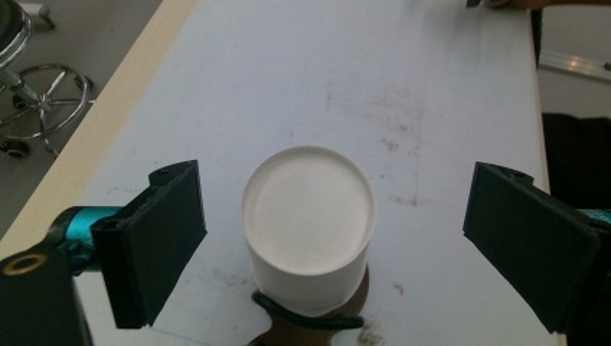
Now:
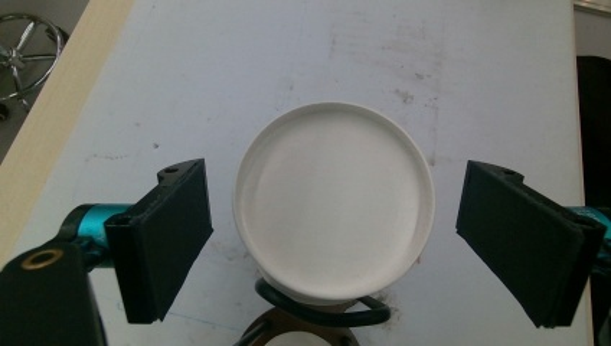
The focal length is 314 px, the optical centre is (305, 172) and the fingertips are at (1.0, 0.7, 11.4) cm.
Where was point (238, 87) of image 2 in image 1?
[245, 133]
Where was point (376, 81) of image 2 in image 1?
[366, 131]
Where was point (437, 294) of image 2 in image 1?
[418, 324]
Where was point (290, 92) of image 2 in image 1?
[290, 139]
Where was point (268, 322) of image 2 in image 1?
[261, 343]
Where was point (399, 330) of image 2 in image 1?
out of view
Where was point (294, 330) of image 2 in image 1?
out of view
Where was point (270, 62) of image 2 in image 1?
[274, 113]
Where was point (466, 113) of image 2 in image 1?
[444, 160]
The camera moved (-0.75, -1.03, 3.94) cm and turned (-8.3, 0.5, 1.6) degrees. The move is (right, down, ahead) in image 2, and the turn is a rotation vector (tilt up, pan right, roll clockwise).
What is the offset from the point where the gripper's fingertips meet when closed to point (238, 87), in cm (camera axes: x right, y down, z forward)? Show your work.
Same point in image 1: (245, 133)
Lens distortion: small
Corrected for the turn = (245, 133) rotated by (8.3, -0.5, -1.6) degrees = (239, 87)
Disparity in x = 239 - 238 = 1 px, too small to triangulate
Depth by eye ≈ 33.3 cm
Right of the camera = (x - centre x) × depth / focal length = (238 - 305) × 33.3 / 314 = -7.1 cm
Down from the camera = (y - centre y) × depth / focal length = (87 - 172) × 33.3 / 314 = -9.0 cm
Offset = (right, down, depth) - fingertips = (-7.1, -9.0, 33.3) - (1.0, 0.7, 11.4) = (-8.1, -9.7, 21.9) cm
Between the fingers? no
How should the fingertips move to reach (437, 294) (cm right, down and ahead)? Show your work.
Same point in image 1: (418, 324)
Lens distortion: small
Corrected for the turn = (418, 324) rotated by (8.3, -0.5, -1.6) degrees = (412, 268)
Disparity in y = 268 - 294 = -26 px
Pixels from centre = 268 - 172 = 96 px
Depth = (focal length × move down - pixels from centre × move ahead) / disparity = (314 × (-1.03) - 96 × 3.94) / (-26) = (-323.42 - 378.24) / (-26) = -701.66 / (-26) = 27.0 cm
Right of the camera = (x - centre x) × depth / focal length = (437 - 305) × 27.0 / 314 = 11.4 cm
Down from the camera = (y - centre y) × depth / focal length = (294 - 172) × 27.0 / 314 = 10.5 cm
Offset = (right, down, depth) - fingertips = (11.4, 10.5, 27.0) - (1.0, 0.7, 11.4) = (10.4, 9.8, 15.6) cm
Between the fingers? no
